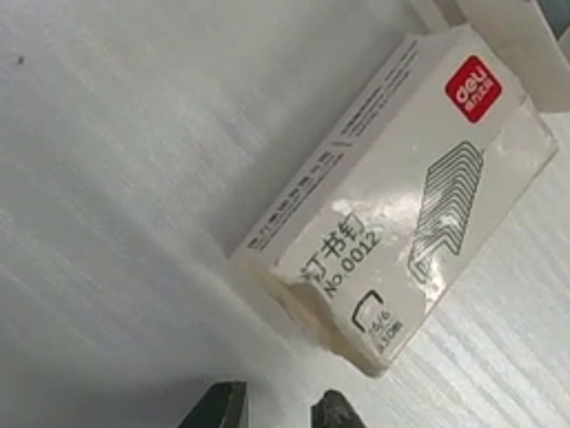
- what's the real distance the spot at 395,207 to the spot at 49,27
- Approximately 2 inches.
- Using depth, how far is the spot at 548,154 from the spot at 83,247?
- Approximately 3 inches.
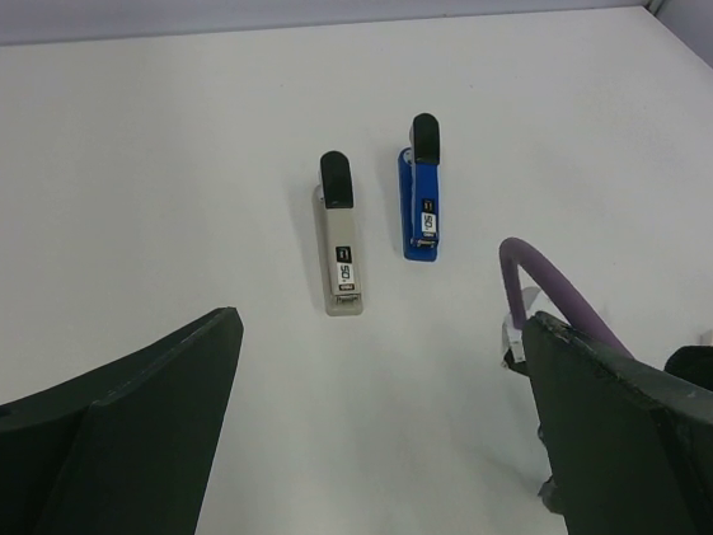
- what's the real distance the spot at 56,187 to the spot at 99,525
- Approximately 19 inches.
- Using depth, how far is the spot at 85,205 from the spot at 662,294?
- Approximately 23 inches.
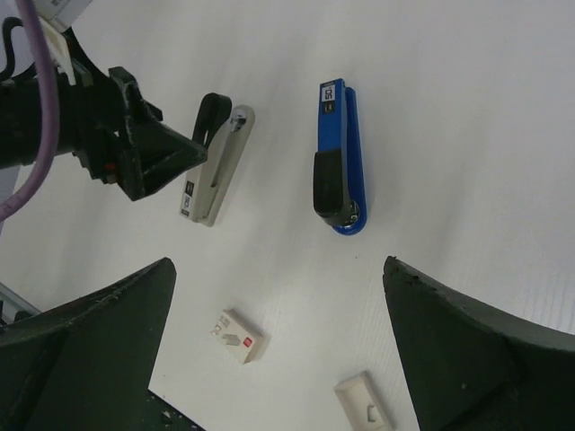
- what's the real distance the spot at 516,133 to the spot at 234,247
- Approximately 12 inches.
- Using depth, how far is the spot at 297,406 from the spot at 450,224?
- Approximately 9 inches.
